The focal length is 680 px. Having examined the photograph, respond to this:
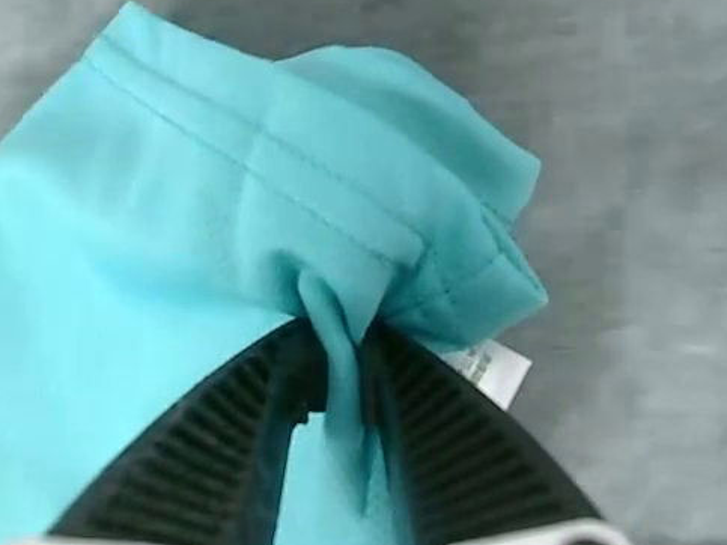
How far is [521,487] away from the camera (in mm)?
93

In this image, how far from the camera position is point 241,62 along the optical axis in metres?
0.15

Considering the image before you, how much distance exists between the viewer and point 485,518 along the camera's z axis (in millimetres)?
88

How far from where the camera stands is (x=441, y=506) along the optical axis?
3.56 inches
